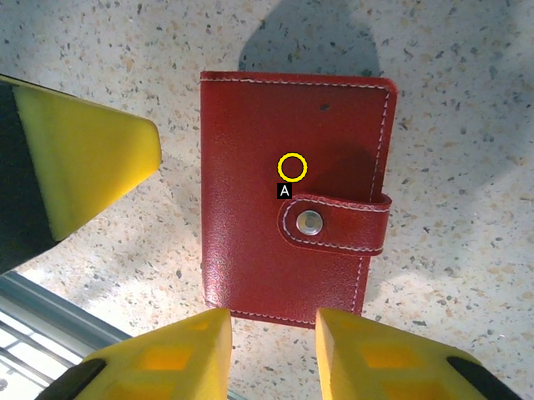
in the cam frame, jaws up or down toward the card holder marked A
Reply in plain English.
Up.
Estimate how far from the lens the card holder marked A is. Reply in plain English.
The card holder marked A sits about 12.1 centimetres away.
